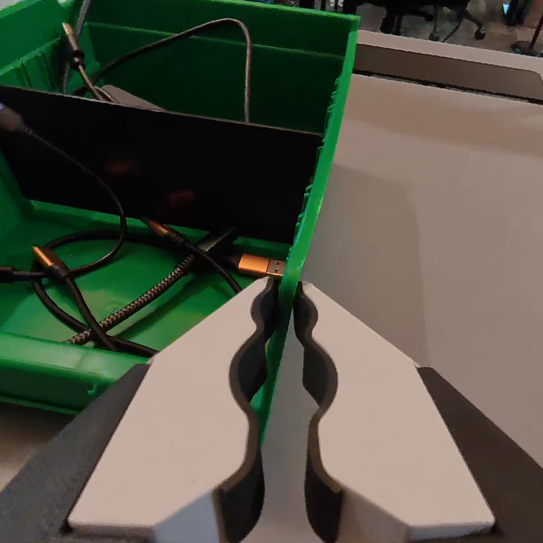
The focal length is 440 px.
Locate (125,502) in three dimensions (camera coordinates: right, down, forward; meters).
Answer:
(-0.022, 0.036, 0.065)

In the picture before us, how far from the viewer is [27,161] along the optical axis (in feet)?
0.92

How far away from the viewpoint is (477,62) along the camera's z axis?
0.60 metres

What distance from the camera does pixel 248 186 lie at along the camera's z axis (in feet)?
0.85

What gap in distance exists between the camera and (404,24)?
3.41 metres

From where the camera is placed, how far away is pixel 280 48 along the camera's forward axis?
33.7cm

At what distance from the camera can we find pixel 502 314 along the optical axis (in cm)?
25.9

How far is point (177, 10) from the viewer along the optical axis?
34.3 centimetres

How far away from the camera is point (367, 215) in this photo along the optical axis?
33.1cm

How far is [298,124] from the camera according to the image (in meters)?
0.36
